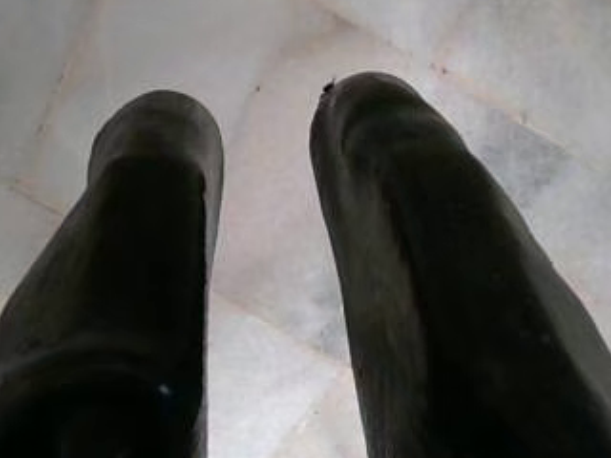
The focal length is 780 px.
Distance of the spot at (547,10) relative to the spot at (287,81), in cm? About 22.8 centimetres.
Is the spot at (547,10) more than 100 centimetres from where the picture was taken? No.
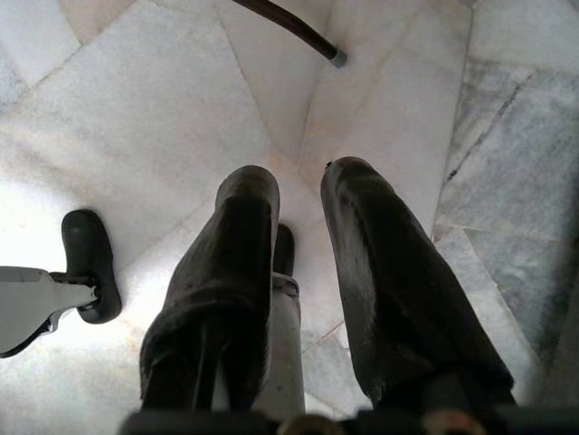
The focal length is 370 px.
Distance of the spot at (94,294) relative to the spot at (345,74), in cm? About 55.0 centimetres.
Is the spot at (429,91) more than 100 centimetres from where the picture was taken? No.
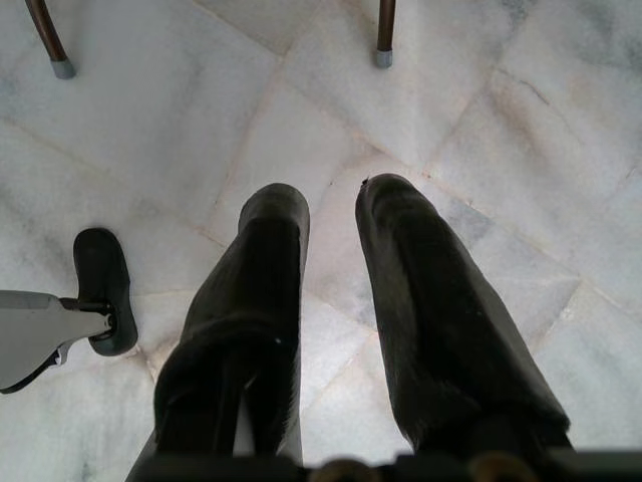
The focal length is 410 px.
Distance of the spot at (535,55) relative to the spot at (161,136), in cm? About 60.4 centimetres.
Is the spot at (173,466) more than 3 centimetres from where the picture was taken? Yes.
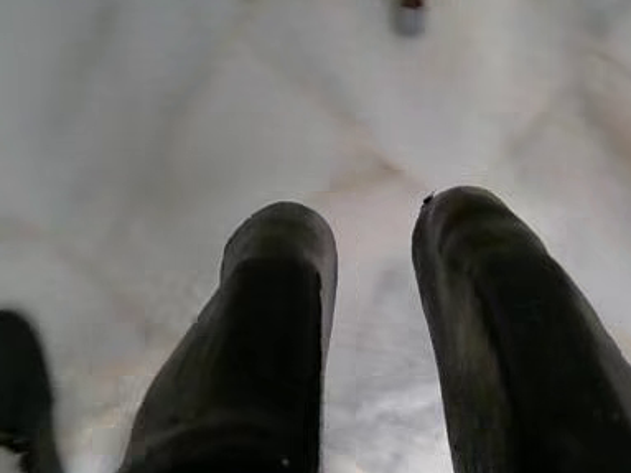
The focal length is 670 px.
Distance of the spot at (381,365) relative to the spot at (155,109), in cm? About 32.3 centimetres.
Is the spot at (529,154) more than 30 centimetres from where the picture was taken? Yes.
